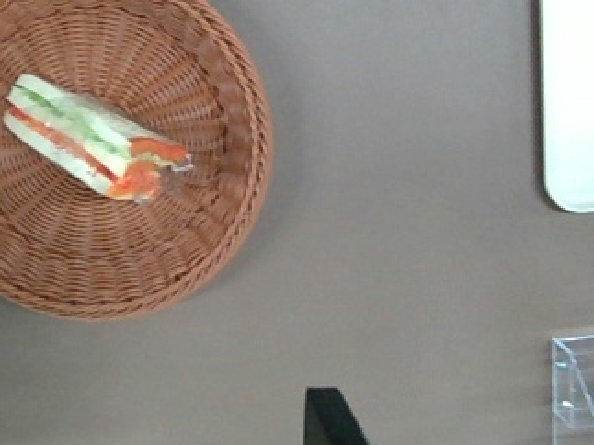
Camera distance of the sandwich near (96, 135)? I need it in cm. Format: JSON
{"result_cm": 51.5}
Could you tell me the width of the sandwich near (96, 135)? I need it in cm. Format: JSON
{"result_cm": 5.8}
